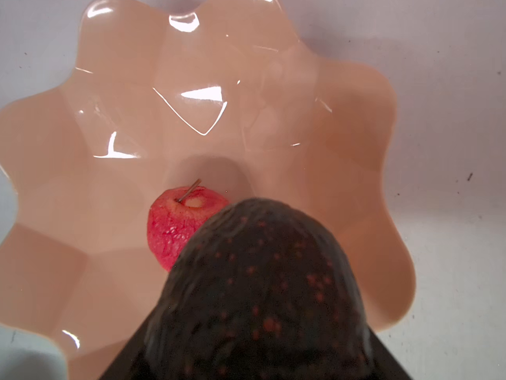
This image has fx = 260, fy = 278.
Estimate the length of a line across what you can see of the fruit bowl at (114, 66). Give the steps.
Real span ≈ 23.2 cm
Edge pixels: (18, 209), (385, 154)
Span in the image = √((385 − 18)² + (209 − 154)²) = 371 px
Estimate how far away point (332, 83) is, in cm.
16.1
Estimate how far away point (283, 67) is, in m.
0.175
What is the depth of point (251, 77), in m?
0.189
